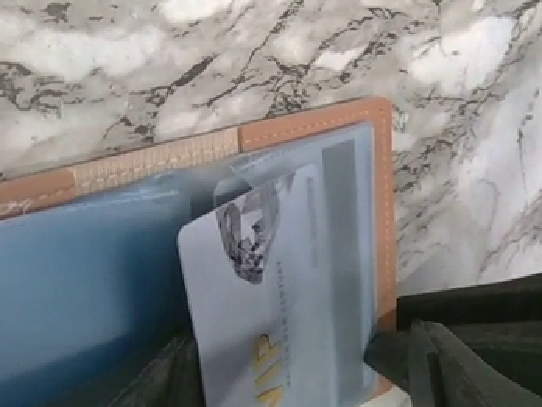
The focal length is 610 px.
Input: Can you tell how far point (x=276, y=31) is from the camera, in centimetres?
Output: around 16.0 centimetres
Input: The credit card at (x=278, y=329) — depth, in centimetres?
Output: around 16.1 centimetres
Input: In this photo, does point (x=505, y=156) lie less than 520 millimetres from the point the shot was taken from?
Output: yes
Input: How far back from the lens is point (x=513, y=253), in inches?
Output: around 11.4 inches
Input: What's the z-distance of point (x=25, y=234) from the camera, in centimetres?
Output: around 11.6 centimetres
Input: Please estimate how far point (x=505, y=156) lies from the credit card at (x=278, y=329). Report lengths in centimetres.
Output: around 15.7 centimetres
